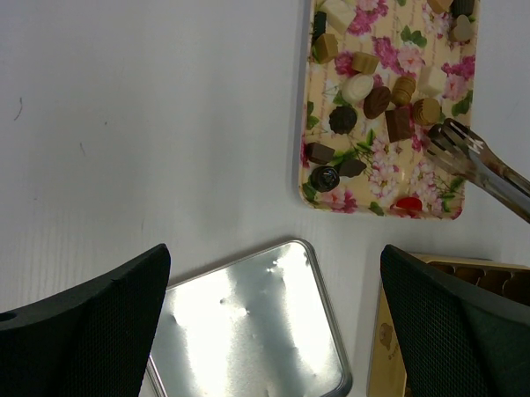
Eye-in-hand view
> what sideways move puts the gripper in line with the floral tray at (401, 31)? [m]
right: 0.140 m
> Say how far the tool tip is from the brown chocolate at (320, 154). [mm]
208 mm
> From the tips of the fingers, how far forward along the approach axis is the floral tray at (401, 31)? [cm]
32.2 cm
